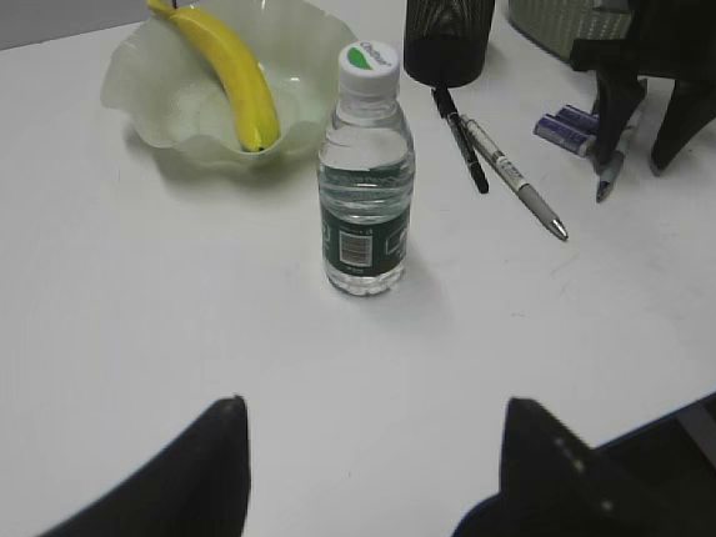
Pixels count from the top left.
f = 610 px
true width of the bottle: 56 mm.
